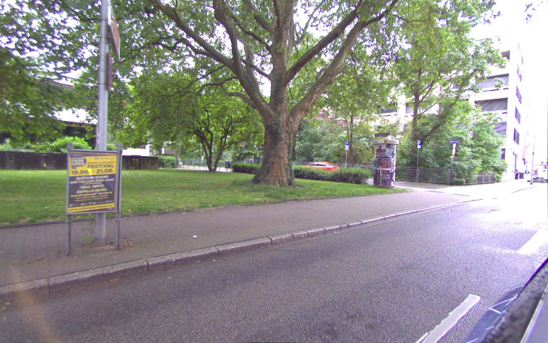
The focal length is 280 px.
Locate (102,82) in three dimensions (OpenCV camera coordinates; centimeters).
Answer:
(-271, -133, 455)

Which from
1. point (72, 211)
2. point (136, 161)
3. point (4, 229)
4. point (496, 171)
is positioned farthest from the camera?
point (496, 171)

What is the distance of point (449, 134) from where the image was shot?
24.9 metres

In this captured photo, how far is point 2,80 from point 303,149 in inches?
1098

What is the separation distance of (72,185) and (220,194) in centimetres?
603

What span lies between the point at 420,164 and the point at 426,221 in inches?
787

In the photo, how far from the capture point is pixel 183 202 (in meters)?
8.18

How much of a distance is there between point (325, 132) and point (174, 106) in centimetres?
2454

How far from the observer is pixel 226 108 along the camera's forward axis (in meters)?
25.3

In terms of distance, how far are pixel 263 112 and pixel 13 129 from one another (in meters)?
11.8

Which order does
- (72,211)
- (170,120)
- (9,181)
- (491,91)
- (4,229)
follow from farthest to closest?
1. (491,91)
2. (170,120)
3. (9,181)
4. (4,229)
5. (72,211)

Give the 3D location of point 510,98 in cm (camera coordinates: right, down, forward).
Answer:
(3147, -876, 3710)

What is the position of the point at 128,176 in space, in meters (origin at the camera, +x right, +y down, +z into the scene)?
(-7.94, 0.43, 15.82)

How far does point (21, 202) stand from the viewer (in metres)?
6.99

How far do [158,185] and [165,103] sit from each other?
6.65 metres

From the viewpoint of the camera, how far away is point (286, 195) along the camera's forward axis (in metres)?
10.4

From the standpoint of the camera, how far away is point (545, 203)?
13.2 metres

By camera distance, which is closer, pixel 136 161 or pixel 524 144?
pixel 136 161

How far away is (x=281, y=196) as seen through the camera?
10.1 meters

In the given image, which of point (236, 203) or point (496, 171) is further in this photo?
point (496, 171)

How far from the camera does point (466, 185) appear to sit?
21560 mm

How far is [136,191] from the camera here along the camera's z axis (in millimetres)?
9922

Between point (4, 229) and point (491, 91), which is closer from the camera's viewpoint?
point (4, 229)
